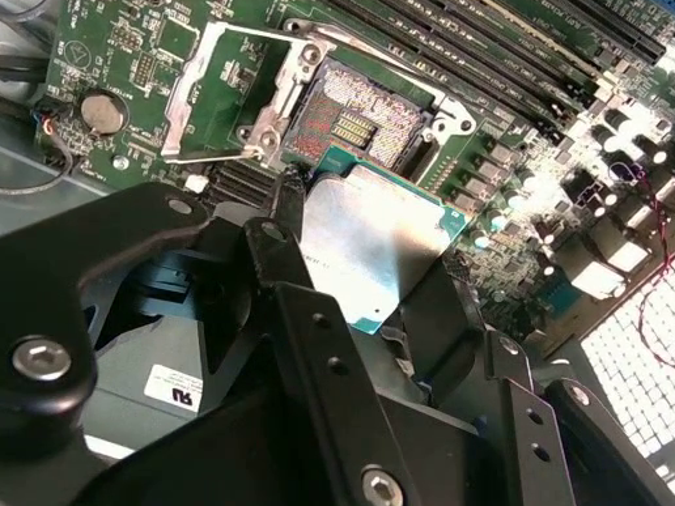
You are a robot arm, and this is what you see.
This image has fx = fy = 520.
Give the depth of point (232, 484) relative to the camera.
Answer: 63 millimeters.
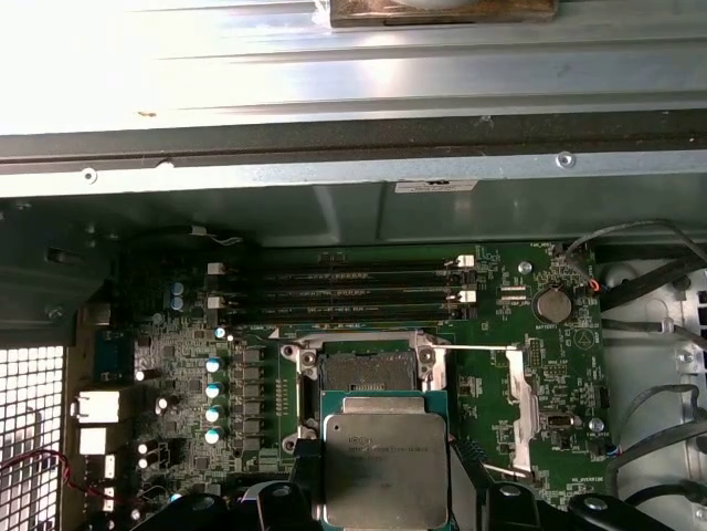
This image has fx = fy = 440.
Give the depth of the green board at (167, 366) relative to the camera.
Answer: 269 millimeters.
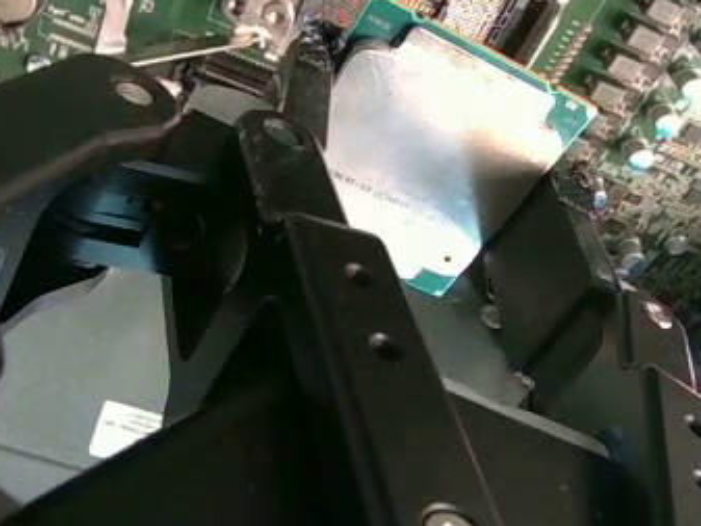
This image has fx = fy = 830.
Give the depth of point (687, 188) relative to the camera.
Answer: 282 millimeters.
